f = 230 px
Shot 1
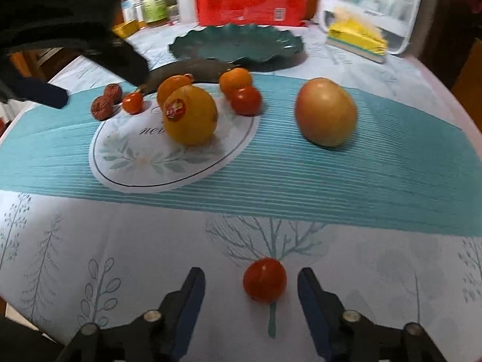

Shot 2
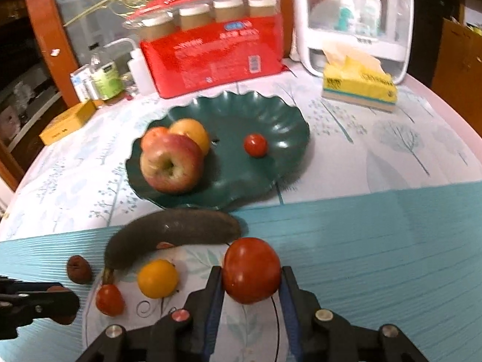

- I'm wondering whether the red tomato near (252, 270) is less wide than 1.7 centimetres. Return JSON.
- {"value": false}
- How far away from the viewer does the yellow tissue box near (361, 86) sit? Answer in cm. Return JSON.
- {"value_cm": 29.9}
